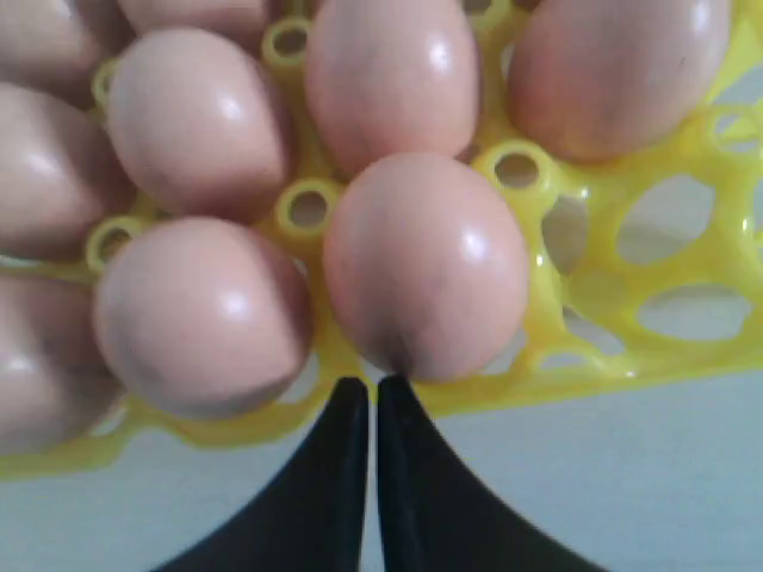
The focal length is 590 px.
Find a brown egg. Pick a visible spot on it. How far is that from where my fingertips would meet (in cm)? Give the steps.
Where the fingertips would meet: pixel (377, 417), depth ≈ 12.0 cm
Brown egg: pixel (394, 64), depth ≈ 12.2 cm
Forward = object depth - fingertip depth = 12.2 - 12.0 = 0.2 cm
Right of the fingertips ≈ 0.3 cm
Down from the fingertips ≈ -7.3 cm
Total distance = √(forward² + right² + down²) = √(0.2² + 0.3² + (-7.3)²) = 7.3 cm
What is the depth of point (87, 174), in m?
0.146
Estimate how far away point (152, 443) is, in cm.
17.5
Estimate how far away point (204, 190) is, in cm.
13.6
